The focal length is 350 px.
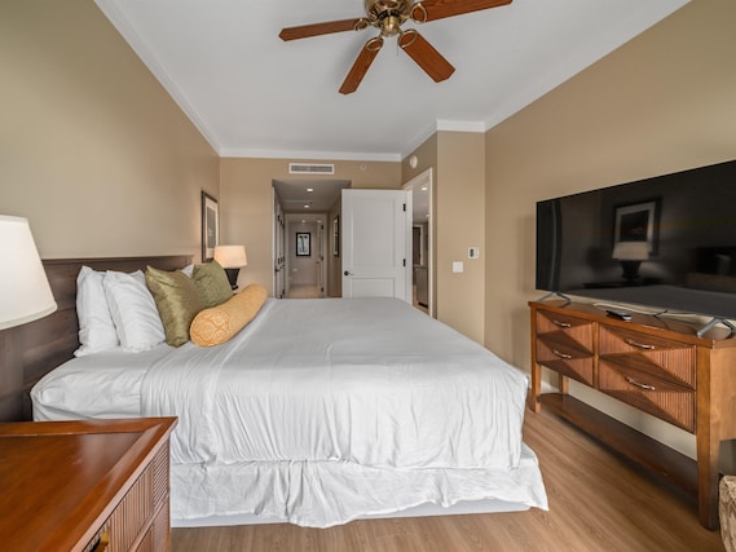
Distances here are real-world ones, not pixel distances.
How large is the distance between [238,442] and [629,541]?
1.66m

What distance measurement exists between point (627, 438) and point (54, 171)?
3.19 meters

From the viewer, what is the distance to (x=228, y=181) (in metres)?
4.72

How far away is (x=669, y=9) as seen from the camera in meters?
1.85

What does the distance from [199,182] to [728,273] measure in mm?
4122

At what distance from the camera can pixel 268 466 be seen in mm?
1413

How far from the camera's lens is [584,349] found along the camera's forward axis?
81.4 inches

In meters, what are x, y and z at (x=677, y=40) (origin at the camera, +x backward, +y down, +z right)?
(-1.83, -1.28, 1.68)

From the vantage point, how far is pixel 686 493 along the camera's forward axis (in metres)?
1.53

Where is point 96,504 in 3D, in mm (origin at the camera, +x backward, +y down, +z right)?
(-740, 462, -545)

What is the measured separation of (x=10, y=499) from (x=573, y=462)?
235 centimetres

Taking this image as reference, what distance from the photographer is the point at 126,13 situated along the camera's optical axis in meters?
2.10

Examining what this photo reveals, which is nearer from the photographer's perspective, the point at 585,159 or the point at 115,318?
the point at 115,318

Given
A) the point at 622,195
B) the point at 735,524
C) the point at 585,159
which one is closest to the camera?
the point at 735,524

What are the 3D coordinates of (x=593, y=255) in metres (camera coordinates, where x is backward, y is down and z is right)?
(-2.18, -0.13, 1.45)

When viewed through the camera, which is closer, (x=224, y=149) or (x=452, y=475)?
(x=452, y=475)

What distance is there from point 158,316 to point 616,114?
2960 mm

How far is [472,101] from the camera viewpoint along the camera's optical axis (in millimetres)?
3224

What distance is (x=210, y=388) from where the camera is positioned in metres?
1.38

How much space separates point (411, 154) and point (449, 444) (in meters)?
3.86

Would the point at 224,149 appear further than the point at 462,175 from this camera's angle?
Yes

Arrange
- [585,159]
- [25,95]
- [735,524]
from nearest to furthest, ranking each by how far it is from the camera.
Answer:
[735,524] < [25,95] < [585,159]

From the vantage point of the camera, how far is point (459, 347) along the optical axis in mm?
1698
